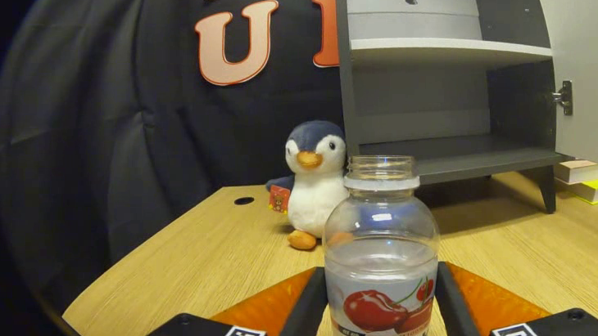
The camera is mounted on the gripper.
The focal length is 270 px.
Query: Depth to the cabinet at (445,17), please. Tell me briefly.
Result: It's roughly 49.0 centimeters from the lens.
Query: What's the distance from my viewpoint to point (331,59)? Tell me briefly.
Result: Point (331,59) sits about 73.6 centimeters away.
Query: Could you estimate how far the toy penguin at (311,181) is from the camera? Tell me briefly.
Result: Looks like 42.5 centimeters.
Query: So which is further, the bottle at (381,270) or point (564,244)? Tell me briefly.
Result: I'd go with point (564,244).
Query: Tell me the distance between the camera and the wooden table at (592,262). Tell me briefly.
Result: Its depth is about 16.1 centimeters.
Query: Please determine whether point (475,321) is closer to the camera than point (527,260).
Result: yes
